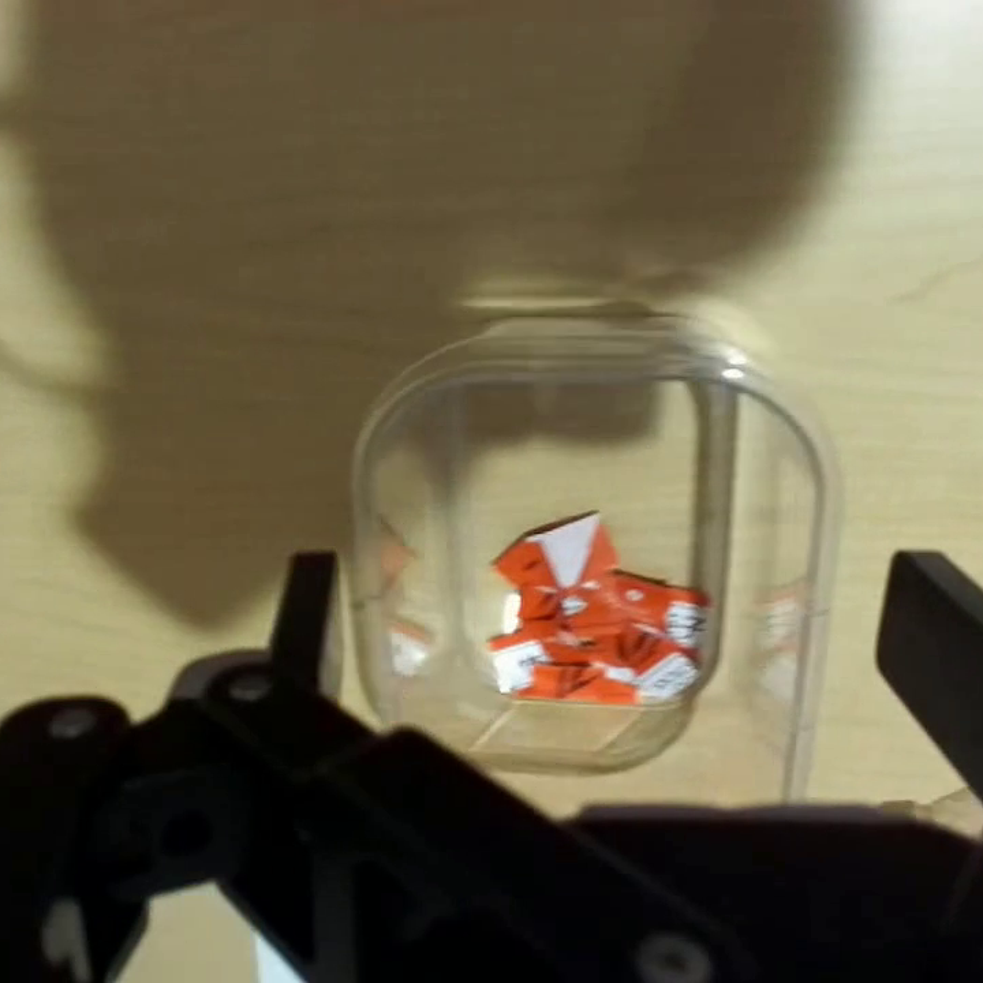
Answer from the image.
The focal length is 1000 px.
[INFO] the plastic container at (597,468) physical width (mm): 170
[INFO] the plastic container at (597,468) depth from viewpoint (mm): 351
